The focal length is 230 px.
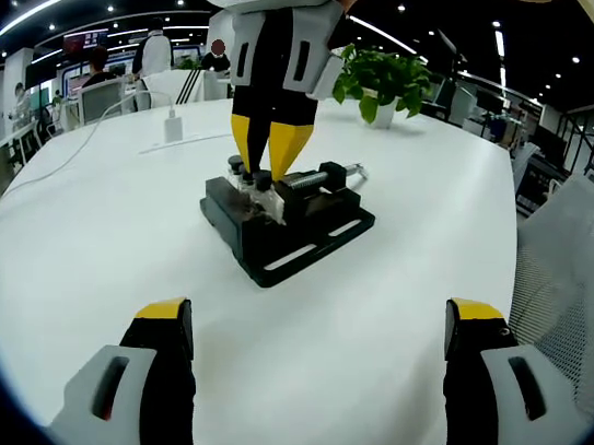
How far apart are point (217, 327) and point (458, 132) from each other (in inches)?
60.39

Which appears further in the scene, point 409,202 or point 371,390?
point 409,202

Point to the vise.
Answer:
(283, 229)

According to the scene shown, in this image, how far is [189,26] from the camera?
3809mm

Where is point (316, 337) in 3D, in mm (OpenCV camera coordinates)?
(12, 77, 141)

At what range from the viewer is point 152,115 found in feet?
2.222

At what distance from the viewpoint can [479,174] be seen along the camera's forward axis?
0.478 m

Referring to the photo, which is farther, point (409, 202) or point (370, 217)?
point (409, 202)

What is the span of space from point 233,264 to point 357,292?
10.3cm

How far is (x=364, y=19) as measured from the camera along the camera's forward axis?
3.460m

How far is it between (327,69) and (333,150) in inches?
13.58

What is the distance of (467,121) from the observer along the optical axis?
350.1 centimetres

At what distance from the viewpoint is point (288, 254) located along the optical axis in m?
0.199

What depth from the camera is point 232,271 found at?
0.180 metres

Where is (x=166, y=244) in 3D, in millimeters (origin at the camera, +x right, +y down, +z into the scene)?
(-123, 22, 193)

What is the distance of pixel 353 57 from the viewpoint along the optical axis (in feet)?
2.045

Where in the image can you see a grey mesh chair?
(579, 278)

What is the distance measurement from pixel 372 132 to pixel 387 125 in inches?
4.96

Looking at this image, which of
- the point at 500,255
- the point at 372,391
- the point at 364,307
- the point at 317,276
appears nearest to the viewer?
the point at 372,391
